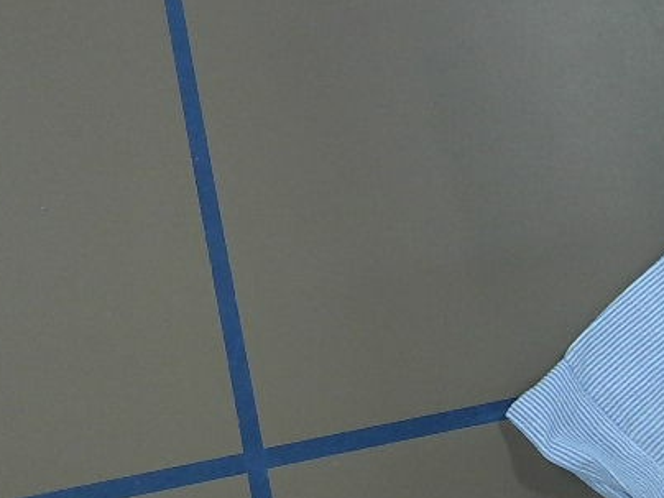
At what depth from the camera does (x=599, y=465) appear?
368mm

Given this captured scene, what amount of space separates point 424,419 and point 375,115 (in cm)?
17.1

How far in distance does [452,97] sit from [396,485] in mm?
218

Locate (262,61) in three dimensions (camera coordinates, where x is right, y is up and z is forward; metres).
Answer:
(-0.040, 0.106, 0.441)

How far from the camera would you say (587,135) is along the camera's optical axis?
442mm

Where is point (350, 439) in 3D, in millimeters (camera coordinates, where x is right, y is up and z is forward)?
(10, -96, 380)

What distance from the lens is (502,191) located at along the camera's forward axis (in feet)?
1.402

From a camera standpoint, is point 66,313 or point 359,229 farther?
point 359,229

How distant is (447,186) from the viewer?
42.6 cm

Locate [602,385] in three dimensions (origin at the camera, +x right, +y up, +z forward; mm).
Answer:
(139, -70, 394)

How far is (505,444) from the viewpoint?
15.15 inches

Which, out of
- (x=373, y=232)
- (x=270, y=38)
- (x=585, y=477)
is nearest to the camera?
(x=585, y=477)

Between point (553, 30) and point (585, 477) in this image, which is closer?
point (585, 477)

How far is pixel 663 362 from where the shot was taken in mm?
399

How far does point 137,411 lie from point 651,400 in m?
0.262

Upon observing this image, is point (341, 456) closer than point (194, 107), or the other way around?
point (341, 456)

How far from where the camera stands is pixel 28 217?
40.3 cm

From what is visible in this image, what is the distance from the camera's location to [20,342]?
15.07 inches

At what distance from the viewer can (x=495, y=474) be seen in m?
0.380

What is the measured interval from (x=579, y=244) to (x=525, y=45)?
0.124 m

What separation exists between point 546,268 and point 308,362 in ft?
0.456

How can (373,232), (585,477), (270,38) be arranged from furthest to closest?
(270,38), (373,232), (585,477)

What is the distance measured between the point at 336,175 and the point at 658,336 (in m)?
0.191
